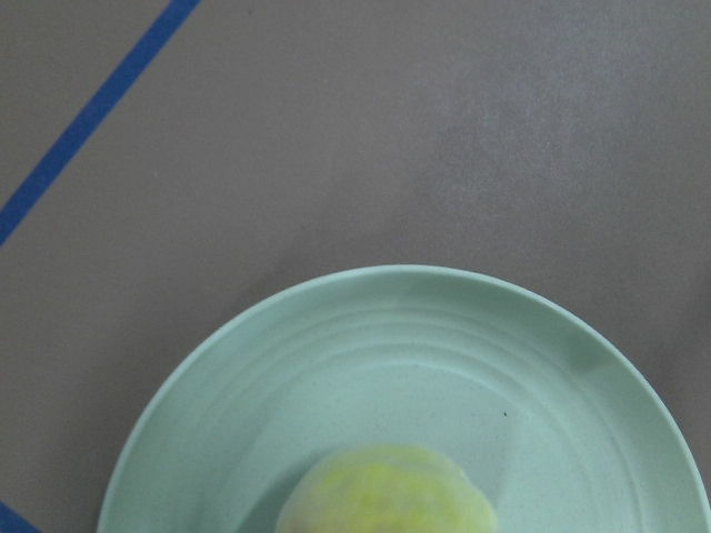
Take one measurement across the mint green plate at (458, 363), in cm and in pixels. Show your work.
Actual size ≈ 19.9 cm
Edge pixels: (152, 399), (659, 399)
Apparent size = 659 − 152 = 507 px
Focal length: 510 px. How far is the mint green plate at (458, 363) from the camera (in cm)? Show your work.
Depth = focal length × actual size / apparent size = 510 × 19.9 / 507 = 20.0 cm
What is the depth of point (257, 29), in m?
0.23
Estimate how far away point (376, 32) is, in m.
0.23
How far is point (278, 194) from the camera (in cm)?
22.7
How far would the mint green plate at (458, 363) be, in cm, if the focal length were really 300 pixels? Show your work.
Depth = focal length × actual size / apparent size = 300 × 19.9 / 507 = 11.8 cm
